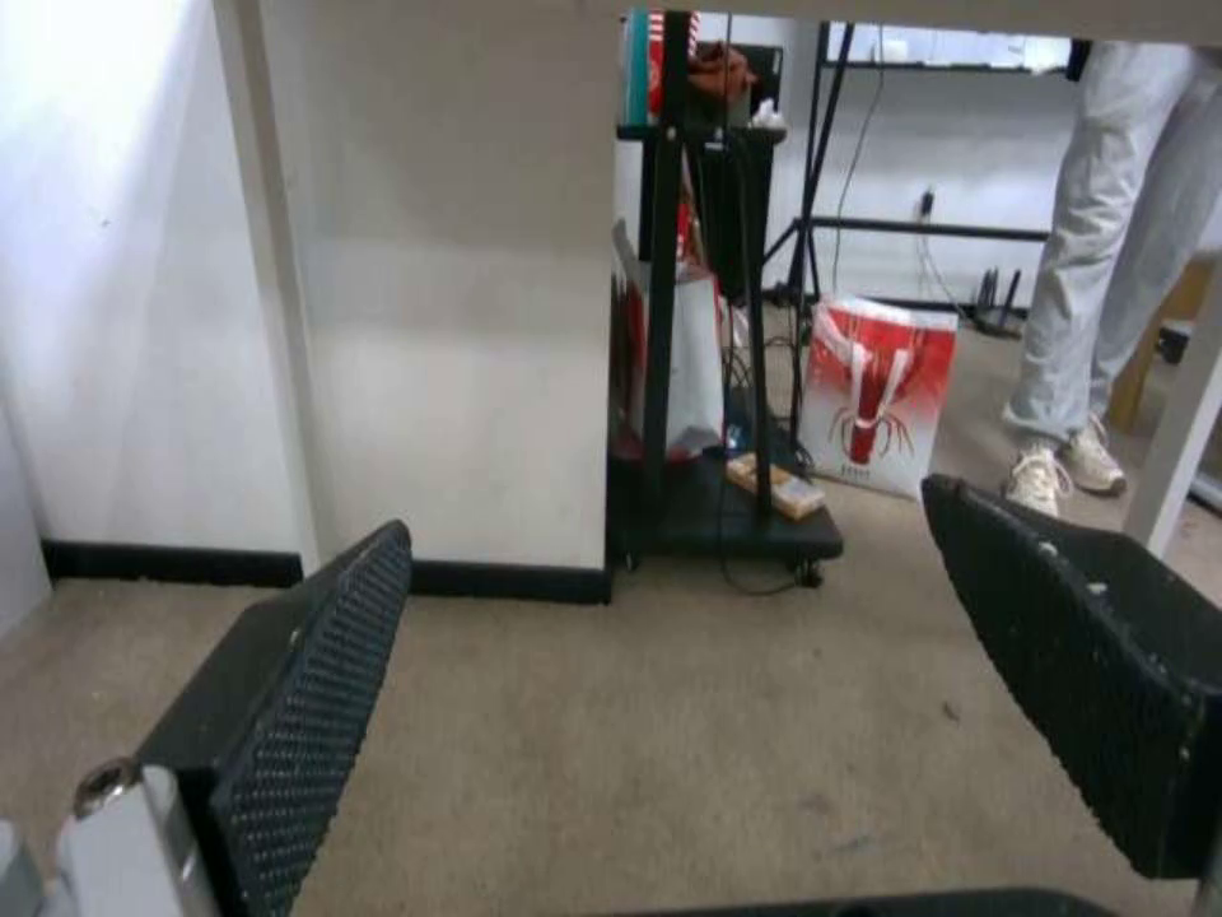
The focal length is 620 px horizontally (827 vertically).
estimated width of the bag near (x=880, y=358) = 0.28 m
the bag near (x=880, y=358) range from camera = 1.33 m
